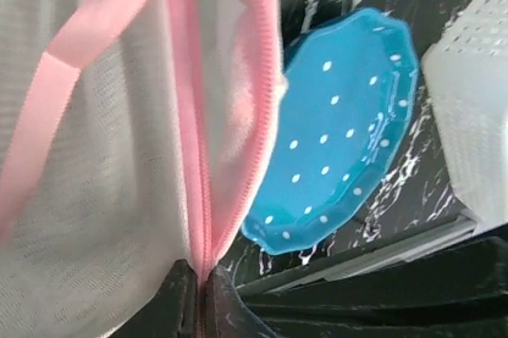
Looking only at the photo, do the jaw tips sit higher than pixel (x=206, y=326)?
Yes.

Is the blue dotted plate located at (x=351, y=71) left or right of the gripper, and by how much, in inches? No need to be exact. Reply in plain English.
4 in right.

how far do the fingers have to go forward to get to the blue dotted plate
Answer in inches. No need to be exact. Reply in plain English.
Estimated 9 in.

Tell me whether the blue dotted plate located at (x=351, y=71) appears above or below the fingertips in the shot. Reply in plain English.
The blue dotted plate located at (x=351, y=71) appears above the fingertips in the shot.

